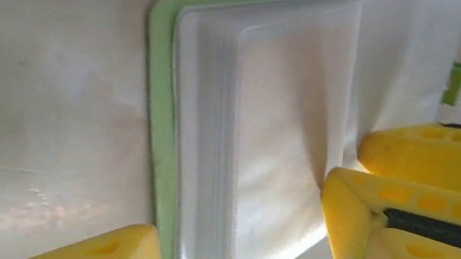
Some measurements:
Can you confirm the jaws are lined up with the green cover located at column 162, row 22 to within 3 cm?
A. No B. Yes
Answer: A
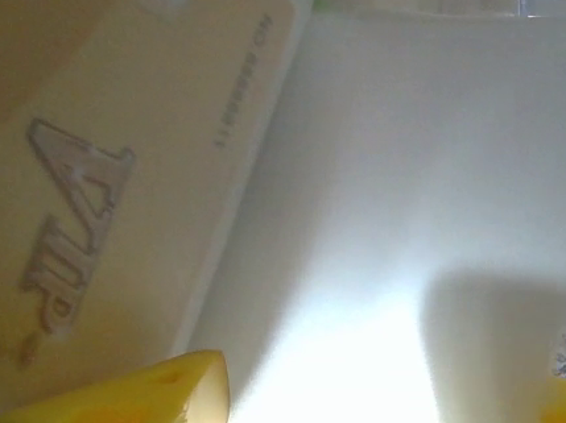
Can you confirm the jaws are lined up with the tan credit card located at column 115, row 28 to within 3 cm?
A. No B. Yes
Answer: A
